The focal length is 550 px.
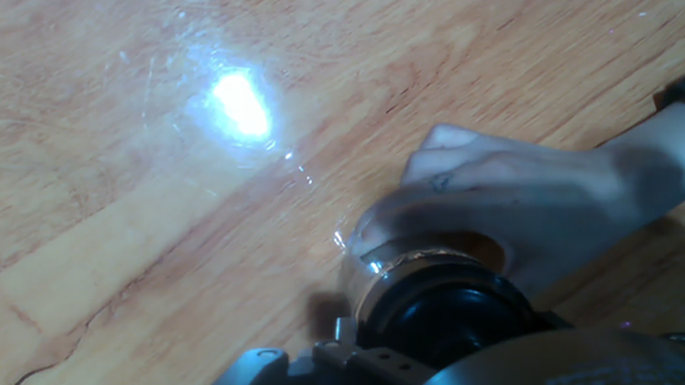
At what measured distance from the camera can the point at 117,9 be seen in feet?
0.928

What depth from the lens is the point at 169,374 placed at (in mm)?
297

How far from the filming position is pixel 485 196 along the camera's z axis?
0.262 metres

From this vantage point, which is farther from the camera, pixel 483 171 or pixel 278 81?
pixel 278 81

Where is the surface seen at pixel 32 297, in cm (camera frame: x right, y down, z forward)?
(-16.0, 5.4, 29.0)

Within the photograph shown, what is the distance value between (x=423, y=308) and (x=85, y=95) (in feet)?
0.680

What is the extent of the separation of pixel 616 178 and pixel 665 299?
0.315 feet

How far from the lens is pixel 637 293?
311 millimetres

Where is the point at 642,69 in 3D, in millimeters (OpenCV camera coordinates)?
(163, -67, 303)

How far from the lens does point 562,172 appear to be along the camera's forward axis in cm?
26.7

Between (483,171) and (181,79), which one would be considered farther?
(181,79)

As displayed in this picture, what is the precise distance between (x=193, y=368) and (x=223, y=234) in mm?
74

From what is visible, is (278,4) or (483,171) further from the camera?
(278,4)

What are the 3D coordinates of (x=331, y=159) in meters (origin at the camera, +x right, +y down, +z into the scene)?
(-0.006, -0.018, 0.295)

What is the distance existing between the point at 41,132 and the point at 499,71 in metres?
0.239

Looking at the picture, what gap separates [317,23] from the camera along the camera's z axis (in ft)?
0.950

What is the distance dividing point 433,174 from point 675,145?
11.5 cm

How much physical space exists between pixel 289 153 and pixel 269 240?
4.8cm

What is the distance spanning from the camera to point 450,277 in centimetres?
18.4

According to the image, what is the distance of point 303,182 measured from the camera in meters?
0.295

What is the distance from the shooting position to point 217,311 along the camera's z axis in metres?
0.297
